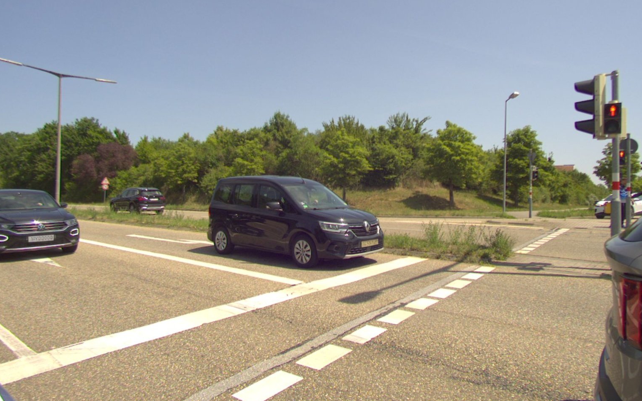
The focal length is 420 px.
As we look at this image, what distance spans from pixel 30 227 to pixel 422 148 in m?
37.4

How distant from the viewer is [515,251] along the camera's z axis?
899cm

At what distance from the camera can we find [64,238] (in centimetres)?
1006

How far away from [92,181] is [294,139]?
37226 millimetres

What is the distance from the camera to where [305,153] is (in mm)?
40997

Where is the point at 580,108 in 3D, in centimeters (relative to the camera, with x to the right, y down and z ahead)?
(498, -172, 790)

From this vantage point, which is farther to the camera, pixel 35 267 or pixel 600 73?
pixel 35 267

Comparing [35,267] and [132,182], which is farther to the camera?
[132,182]

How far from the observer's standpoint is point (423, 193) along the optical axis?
126ft

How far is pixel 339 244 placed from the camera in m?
7.74

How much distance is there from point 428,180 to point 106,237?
2800cm

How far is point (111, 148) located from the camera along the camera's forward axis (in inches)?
2290

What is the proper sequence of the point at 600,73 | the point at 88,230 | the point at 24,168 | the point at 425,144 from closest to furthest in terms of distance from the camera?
the point at 600,73
the point at 88,230
the point at 425,144
the point at 24,168

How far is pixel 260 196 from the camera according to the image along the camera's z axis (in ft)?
30.4

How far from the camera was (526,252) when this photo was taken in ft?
32.2

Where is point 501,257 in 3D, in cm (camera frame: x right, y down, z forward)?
(369, 114, 856)

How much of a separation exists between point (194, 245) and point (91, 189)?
182 feet

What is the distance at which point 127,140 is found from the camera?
6258 cm

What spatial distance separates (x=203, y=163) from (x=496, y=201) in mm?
30552

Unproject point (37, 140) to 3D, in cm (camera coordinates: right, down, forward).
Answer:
(-4711, -970, 7093)

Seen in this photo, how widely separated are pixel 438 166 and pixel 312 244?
2787 cm

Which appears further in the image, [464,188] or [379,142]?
[379,142]

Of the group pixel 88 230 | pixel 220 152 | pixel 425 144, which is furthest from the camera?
pixel 220 152
